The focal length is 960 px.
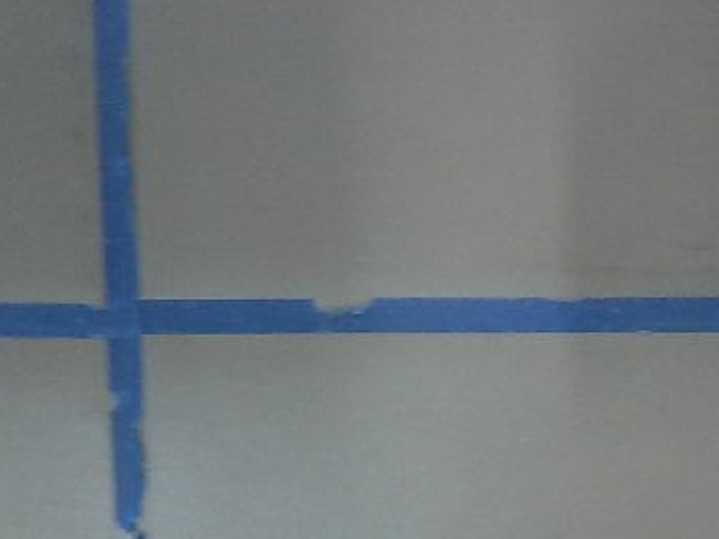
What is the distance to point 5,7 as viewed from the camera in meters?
0.275

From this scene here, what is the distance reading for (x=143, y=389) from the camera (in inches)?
11.01

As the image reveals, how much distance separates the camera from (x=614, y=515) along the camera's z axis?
0.870 ft

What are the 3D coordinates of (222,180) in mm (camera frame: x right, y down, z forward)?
(-37, -24, 271)

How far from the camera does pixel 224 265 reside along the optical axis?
10.76 inches

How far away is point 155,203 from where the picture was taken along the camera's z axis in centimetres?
27.4

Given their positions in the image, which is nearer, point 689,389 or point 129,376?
point 689,389

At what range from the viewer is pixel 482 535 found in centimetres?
27.1

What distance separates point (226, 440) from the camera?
0.278 m

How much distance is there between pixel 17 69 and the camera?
0.905 ft

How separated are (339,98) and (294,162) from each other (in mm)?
21

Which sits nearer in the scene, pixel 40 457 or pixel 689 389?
pixel 689 389

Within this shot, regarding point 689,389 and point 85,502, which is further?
point 85,502

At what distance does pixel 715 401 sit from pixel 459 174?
9.5 centimetres

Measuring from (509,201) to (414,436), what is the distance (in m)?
0.072

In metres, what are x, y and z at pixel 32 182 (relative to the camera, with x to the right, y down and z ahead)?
(-0.090, -0.024, 0.278)

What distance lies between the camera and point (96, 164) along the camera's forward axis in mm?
275

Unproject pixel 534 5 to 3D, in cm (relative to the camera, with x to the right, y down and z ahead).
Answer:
(4.6, -7.0, 25.6)

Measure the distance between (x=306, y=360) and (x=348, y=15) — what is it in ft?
0.311

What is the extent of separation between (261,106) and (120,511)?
12.4 centimetres

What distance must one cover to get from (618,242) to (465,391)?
0.195ft
